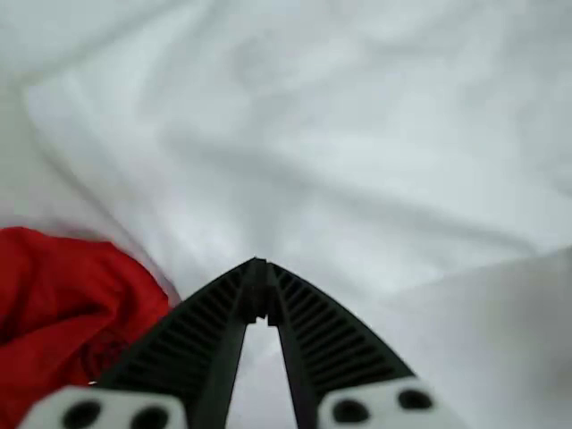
Input: Report the depth value at the red shirt at (63, 295).
A. 165 mm
B. 81 mm
Output: A
Input: Okay, the surface at (307, 332) versus the wrinkled white shirt at (357, 161): which one's closer to the camera?
A. the wrinkled white shirt at (357, 161)
B. the surface at (307, 332)
Output: B
Input: How far back from the lens is the surface at (473, 369)?
A. 422 mm
B. 225 mm
C. 791 mm
Output: B
Input: The wrinkled white shirt at (357, 161) and the surface at (307, 332): distance?
A. 133 mm
B. 89 mm
Output: B
